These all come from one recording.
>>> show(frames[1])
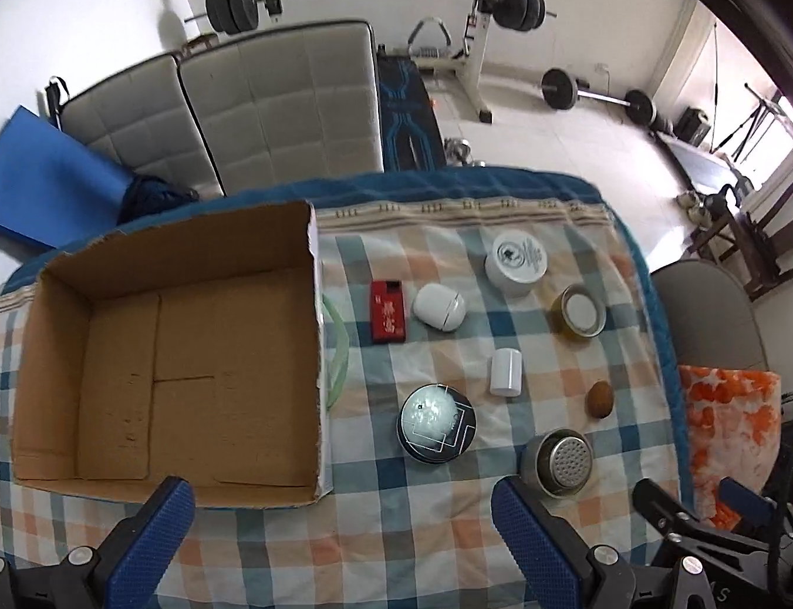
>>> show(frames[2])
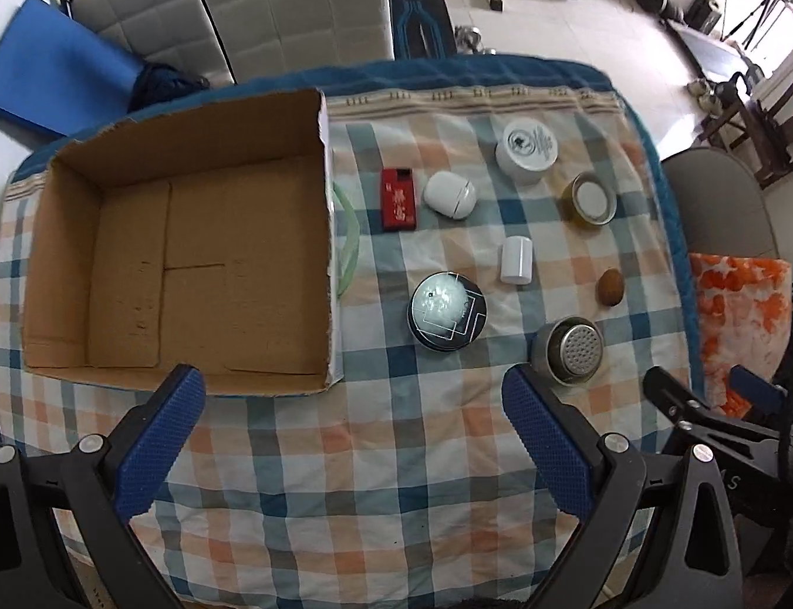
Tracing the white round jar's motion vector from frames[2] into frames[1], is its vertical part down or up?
Down.
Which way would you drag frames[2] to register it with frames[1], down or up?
Down.
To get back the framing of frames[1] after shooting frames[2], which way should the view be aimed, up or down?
Up.
